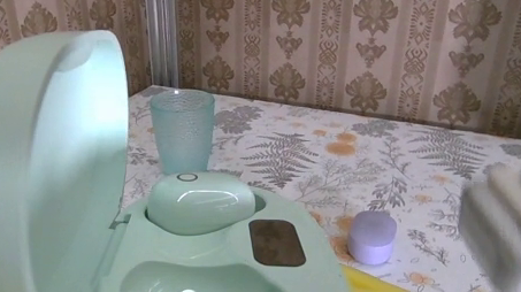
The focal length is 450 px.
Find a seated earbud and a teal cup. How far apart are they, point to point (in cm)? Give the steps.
Seated earbud: pixel (193, 204), depth ~ 8.0 cm
Teal cup: pixel (183, 120), depth ~ 50.3 cm
Difference in the image plane ~ 3.6 cm
Depth difference = 50.3 - 8.0 = 42.3 cm
Distance = sqrt(difference in the image plane**2 + depth difference**2) = sqrt(3.6**2 + 42.3**2) = 42.5 cm
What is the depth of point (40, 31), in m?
0.644
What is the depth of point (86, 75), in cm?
8.3
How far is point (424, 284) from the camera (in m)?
0.383
